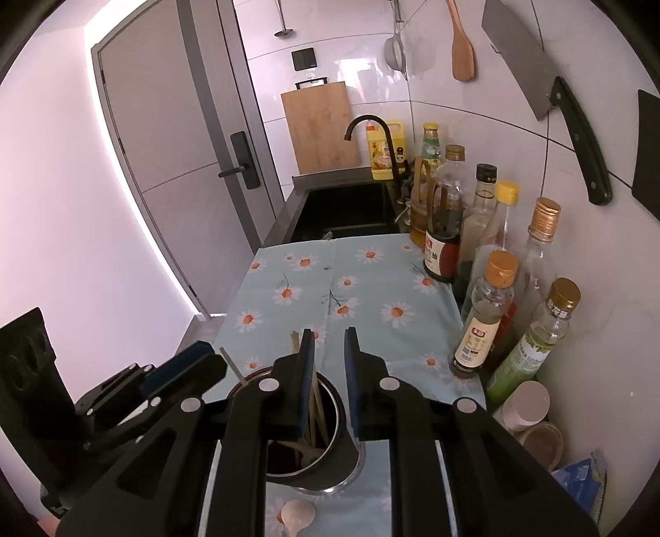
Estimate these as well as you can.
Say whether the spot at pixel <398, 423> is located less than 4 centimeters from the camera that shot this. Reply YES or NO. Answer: NO
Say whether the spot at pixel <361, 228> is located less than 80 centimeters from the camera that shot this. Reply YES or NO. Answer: NO
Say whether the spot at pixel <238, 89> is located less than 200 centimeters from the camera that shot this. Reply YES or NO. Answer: YES
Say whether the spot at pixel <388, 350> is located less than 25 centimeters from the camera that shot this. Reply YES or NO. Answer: NO
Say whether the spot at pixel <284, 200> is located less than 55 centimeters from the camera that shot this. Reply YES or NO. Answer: NO
